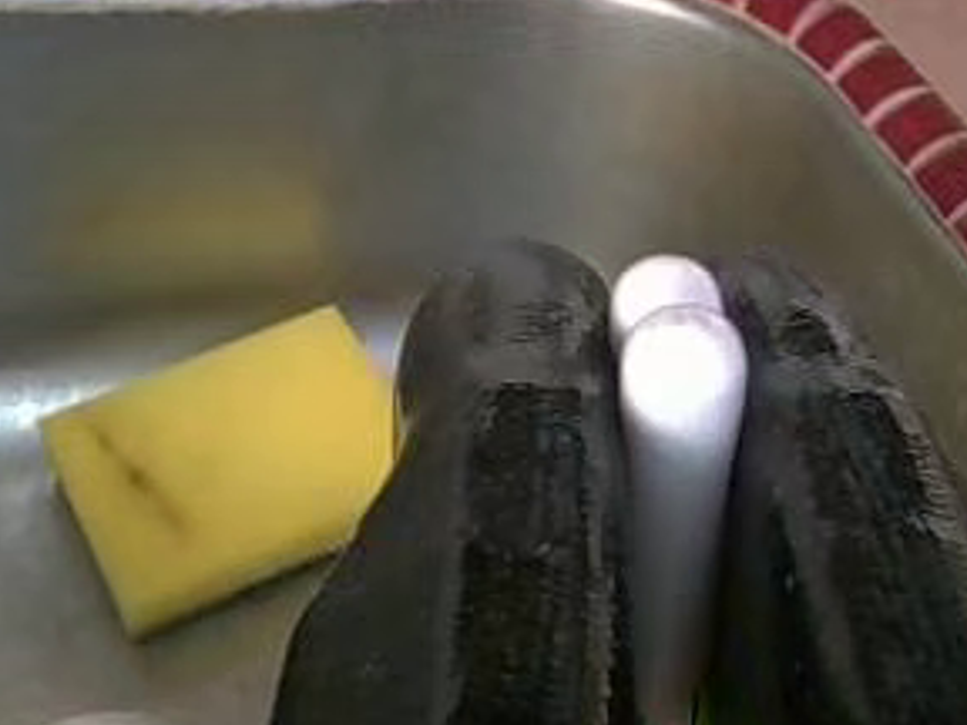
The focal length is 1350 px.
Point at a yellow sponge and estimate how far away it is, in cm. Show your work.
Pixel: (233, 468)
Edges: (190, 361), (283, 569)
Apparent span = sqrt((283 - 190)^2 + (569 - 361)^2) = 228 px
True span ≈ 6.8 cm
Distance from the camera = focal length * true span / apparent span = 1350 * 6.8 / 228 = 40.3 cm
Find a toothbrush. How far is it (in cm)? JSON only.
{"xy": [679, 354], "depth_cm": 7.8}
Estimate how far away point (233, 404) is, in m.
0.39
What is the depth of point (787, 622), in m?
0.06
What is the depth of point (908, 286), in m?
0.32
